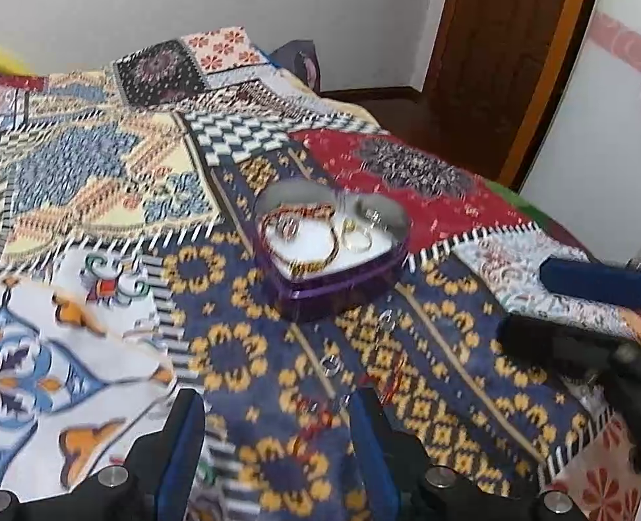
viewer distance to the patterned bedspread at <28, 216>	26.1 cm
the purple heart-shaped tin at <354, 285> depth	22.3 cm
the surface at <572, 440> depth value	17.2 cm
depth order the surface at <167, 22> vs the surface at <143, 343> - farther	The surface at <167, 22>
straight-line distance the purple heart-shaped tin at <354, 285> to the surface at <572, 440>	15.2 cm
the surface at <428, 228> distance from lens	29.3 cm
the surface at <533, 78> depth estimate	152.7 cm
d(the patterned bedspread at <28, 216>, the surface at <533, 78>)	192.2 cm
